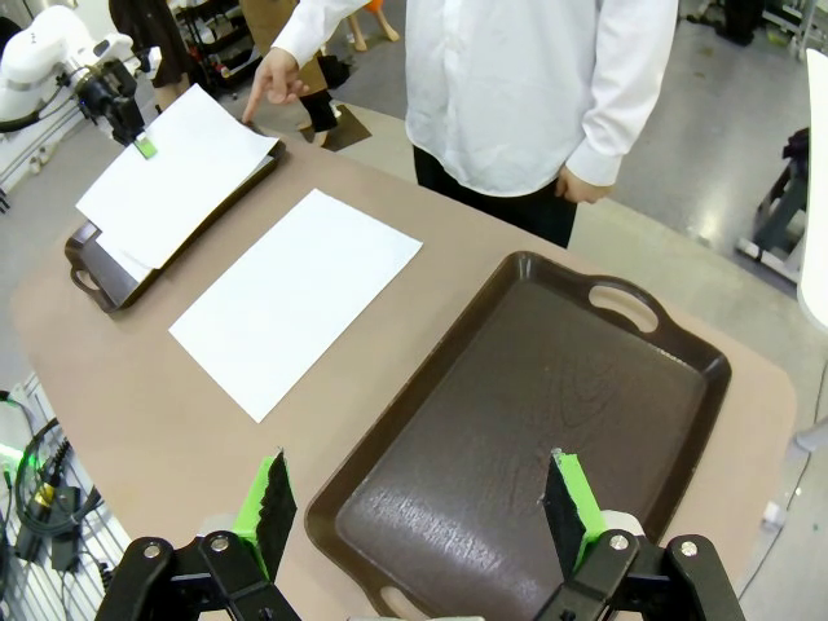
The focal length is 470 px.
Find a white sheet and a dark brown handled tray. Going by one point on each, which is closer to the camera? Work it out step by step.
White sheet: pixel (277, 309), depth ~ 60.8 cm
Dark brown handled tray: pixel (430, 514), depth ~ 42.6 cm
Compare the depths: 42.6 < 60.8
Closer to the camera: dark brown handled tray
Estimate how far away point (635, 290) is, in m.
0.47
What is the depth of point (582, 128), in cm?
58.1
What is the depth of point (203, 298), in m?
0.66
